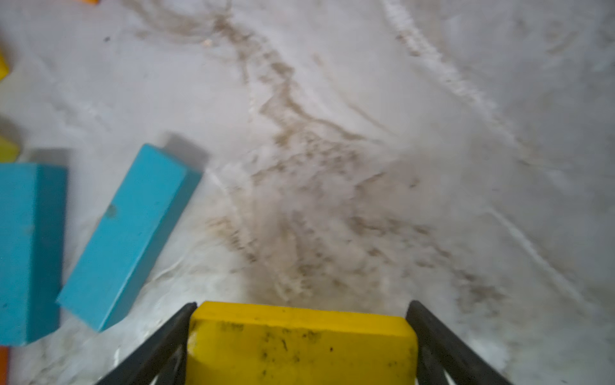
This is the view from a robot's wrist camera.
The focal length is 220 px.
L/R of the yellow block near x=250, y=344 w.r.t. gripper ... Left.
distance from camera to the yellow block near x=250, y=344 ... 75 mm.
